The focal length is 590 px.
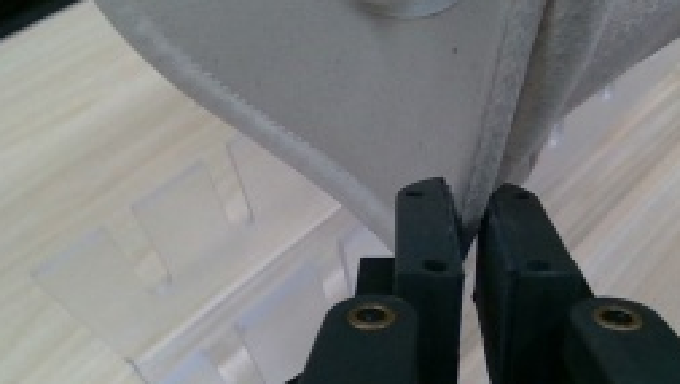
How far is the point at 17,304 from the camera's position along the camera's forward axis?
27.8cm

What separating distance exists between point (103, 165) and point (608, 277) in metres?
0.259

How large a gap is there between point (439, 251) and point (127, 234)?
17.3 centimetres

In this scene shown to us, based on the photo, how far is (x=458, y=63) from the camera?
0.407ft

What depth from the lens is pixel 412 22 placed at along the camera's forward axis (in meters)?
0.142

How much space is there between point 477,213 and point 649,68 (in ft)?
0.750

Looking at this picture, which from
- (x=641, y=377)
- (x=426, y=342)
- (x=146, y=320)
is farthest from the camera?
(x=146, y=320)

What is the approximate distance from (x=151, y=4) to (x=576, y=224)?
18.4 cm

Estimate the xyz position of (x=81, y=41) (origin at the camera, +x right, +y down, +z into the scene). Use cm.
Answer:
(-16.5, -9.7, 41.4)

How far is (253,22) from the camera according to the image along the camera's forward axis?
0.550 ft

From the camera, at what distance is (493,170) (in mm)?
105

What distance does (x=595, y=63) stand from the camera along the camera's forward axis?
0.097 meters

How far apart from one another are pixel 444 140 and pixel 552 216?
0.137 m

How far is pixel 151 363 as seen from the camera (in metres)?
0.243

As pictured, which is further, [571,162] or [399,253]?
[571,162]

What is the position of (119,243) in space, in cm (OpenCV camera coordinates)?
(-8.1, 2.0, 23.0)

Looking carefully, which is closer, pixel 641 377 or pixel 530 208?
pixel 641 377

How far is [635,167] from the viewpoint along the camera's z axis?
0.852ft

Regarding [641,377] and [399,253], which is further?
[399,253]

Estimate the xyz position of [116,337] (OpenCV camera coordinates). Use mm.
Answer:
(-83, 55, 230)

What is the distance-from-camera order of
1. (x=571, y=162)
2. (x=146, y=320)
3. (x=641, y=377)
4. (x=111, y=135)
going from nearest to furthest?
1. (x=641, y=377)
2. (x=146, y=320)
3. (x=571, y=162)
4. (x=111, y=135)

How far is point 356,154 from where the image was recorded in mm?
169

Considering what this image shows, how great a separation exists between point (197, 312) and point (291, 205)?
0.205 feet
